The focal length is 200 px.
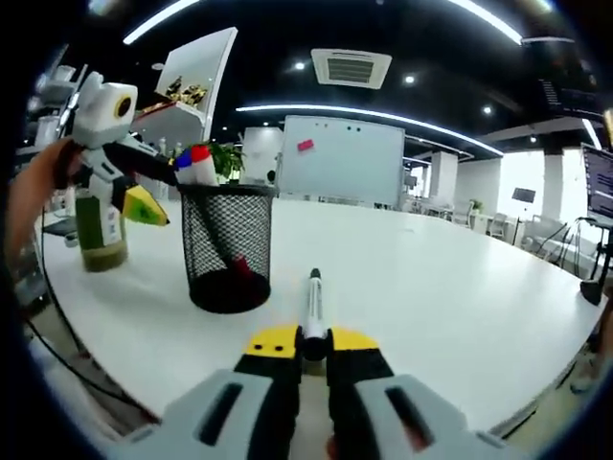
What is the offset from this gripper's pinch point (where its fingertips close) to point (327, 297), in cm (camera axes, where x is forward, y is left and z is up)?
(5.7, 0.2, -0.9)

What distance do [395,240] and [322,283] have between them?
0.282m

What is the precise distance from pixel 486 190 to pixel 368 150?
533.0cm

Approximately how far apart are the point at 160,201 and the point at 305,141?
3.387 ft

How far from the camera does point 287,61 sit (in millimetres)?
2310

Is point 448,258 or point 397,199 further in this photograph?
point 397,199

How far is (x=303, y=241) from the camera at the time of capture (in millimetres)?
359

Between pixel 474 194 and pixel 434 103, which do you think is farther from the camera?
pixel 474 194

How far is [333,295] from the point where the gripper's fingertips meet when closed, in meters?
0.063

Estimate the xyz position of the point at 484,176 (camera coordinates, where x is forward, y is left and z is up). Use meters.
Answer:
(4.282, -4.914, 1.561)

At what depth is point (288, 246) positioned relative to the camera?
324mm

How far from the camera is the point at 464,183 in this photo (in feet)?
17.179

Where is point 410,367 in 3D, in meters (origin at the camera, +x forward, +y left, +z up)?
(0.098, -0.060, -0.089)

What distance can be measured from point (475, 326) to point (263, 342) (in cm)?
18.3

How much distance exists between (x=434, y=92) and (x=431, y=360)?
398.3 centimetres

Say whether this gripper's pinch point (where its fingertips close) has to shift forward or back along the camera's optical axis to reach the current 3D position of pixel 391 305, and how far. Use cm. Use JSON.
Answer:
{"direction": "forward", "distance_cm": 4.7}

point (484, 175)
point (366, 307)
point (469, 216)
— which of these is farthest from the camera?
point (484, 175)

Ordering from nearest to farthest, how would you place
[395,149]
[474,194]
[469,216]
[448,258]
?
[448,258], [395,149], [469,216], [474,194]

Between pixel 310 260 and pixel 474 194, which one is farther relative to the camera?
pixel 474 194

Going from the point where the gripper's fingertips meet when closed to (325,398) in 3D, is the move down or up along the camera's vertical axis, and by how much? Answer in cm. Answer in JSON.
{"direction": "down", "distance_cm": 3.3}

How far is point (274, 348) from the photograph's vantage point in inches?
2.96

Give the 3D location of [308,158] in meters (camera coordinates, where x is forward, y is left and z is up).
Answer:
(1.385, 0.062, 0.510)

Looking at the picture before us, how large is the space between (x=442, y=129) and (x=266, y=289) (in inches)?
199.64

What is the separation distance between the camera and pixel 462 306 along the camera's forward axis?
16.6cm

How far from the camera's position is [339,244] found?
36.4 cm

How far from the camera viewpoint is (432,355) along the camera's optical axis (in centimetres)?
10.6

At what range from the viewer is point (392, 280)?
230mm
